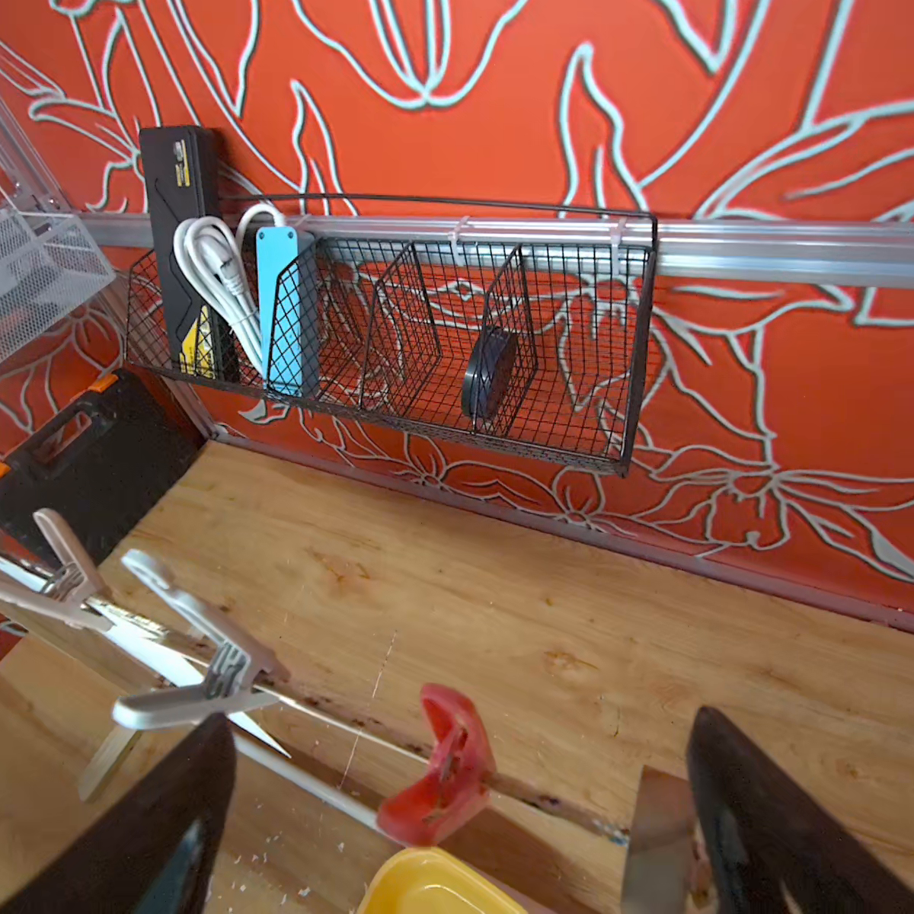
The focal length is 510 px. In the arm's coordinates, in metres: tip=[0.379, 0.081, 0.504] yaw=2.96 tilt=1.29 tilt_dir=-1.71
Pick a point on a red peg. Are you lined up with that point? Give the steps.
Red peg: at (444, 771)
Where the gripper would land if lowered straight down: (493, 802)
Gap right in the picture ≈ -0.011 m
Gap up in the picture ≈ 0.004 m
Picture right, in the arm's axes = (cos(yaw), sin(yaw)) = (cos(2.96), sin(2.96)) = (-0.984, 0.181)
Picture up, in the arm's axes = (-sin(yaw), cos(yaw)) = (-0.181, -0.984)
Move = gap right · picture right + gap up · picture up = -0.011 · (-0.984, 0.181) + 0.004 · (-0.181, -0.984) = (0.010, -0.006) m
New position = tip + move = (0.379, 0.081) + (0.010, -0.006) = (0.389, 0.075) m
Distance to move = √(0.010² + (-0.006)²) = 0.012 m
Lined up (within 0.02 m)? 0.012 < 0.02, so yes
